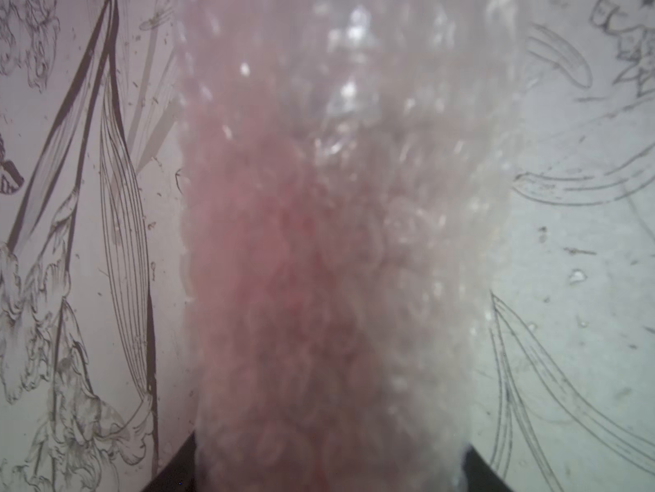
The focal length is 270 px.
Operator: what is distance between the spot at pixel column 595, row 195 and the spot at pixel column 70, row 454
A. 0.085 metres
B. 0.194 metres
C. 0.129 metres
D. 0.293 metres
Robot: D
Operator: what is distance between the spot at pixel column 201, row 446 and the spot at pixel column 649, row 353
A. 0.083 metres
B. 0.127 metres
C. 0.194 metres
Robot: B
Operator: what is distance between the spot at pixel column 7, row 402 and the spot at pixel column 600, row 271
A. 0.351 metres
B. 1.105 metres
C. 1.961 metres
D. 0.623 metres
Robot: A
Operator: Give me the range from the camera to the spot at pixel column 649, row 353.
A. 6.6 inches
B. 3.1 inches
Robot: B
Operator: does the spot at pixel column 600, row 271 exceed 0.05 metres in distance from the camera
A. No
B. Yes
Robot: B
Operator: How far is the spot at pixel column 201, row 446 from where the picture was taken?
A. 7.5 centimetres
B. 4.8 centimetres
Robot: A
